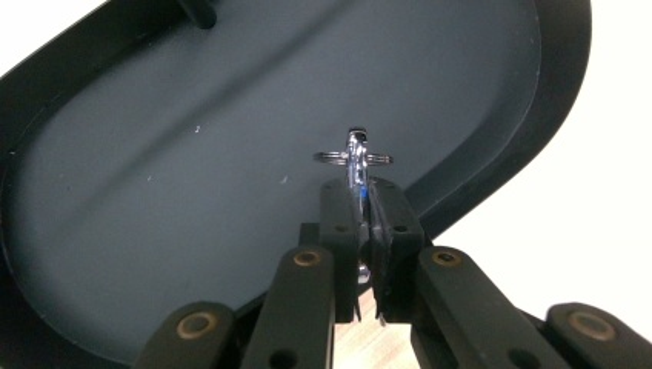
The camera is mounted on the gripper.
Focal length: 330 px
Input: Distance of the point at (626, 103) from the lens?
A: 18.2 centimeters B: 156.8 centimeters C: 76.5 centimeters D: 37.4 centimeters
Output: A
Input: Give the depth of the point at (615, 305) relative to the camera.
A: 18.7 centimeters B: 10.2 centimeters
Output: A
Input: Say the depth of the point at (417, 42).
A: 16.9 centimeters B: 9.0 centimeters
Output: A
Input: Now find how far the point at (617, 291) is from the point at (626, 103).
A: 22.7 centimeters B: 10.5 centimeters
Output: B
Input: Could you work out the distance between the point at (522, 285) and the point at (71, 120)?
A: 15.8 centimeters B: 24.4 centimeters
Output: B
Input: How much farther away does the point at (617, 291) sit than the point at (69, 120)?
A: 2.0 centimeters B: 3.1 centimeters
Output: B
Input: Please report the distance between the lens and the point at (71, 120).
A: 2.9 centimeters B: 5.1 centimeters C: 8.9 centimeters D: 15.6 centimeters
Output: D
